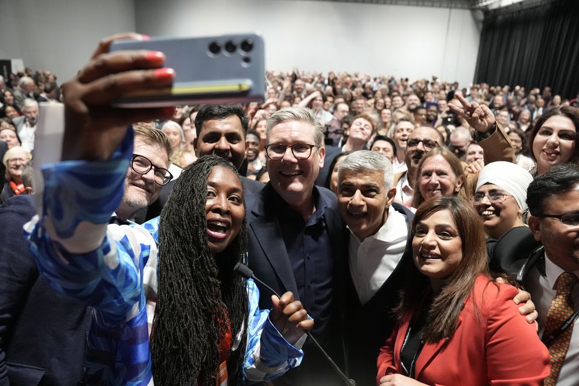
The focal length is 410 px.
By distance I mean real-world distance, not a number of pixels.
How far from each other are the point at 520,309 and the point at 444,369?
35cm

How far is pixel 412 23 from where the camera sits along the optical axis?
59.9 ft

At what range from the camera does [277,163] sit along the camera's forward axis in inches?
80.9

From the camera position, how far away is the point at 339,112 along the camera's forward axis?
8.27 m

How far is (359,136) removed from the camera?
174 inches

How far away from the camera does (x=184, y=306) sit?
126 cm

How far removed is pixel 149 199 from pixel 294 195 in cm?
68

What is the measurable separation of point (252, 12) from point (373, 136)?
14.7 m

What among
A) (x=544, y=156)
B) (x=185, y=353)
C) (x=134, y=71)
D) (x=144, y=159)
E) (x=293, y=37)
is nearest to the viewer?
(x=134, y=71)

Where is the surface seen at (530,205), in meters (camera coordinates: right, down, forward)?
(0.95, 0.05, 1.63)

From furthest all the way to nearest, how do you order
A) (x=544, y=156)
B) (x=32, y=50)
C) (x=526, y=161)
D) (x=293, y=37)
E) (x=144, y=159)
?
(x=293, y=37) → (x=32, y=50) → (x=526, y=161) → (x=544, y=156) → (x=144, y=159)

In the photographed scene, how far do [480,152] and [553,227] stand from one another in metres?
3.01

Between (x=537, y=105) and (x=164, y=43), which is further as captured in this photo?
(x=537, y=105)

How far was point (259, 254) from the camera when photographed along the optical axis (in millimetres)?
1908

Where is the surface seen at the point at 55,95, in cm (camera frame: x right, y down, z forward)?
(-544, -226, 959)

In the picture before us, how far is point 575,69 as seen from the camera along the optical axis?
44.0 ft

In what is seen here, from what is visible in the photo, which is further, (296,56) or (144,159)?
(296,56)

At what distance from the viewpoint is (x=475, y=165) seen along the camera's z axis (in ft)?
10.3

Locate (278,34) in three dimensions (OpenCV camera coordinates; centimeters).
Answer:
(-47, -704, 1836)

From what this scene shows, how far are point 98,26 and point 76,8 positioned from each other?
5.94 feet

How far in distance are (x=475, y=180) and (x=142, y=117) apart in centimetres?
263

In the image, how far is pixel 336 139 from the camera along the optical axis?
261 inches
